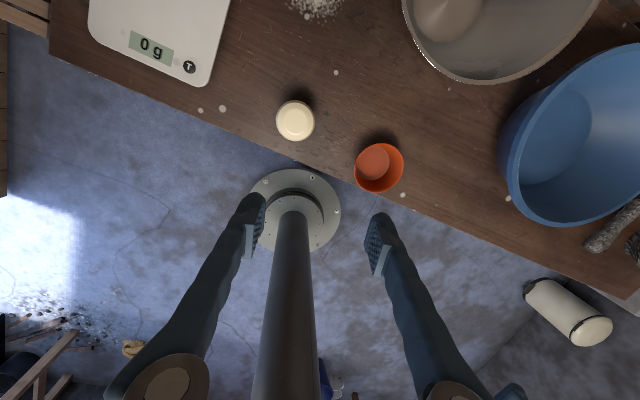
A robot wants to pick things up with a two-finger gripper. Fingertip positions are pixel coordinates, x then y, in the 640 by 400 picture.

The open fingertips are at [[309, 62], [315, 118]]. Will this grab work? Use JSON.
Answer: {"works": false, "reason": "finger_hits_object"}

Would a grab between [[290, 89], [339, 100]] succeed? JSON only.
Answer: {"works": false, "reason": "slips"}

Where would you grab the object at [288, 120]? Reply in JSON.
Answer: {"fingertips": [[270, 115], [319, 125]]}

